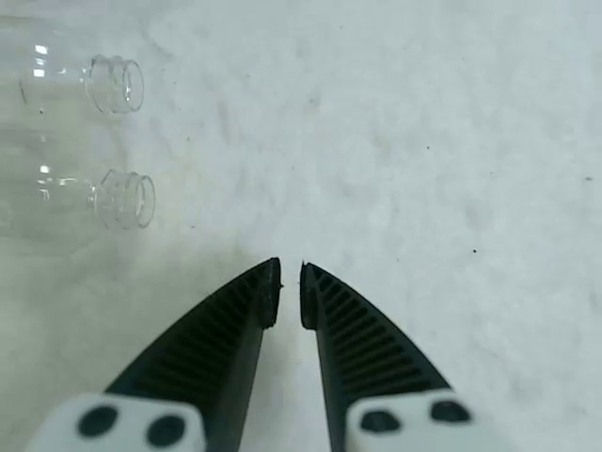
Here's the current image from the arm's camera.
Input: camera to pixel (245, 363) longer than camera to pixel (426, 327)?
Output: no
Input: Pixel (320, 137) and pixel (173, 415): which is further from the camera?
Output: pixel (320, 137)
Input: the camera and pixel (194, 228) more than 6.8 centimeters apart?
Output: yes
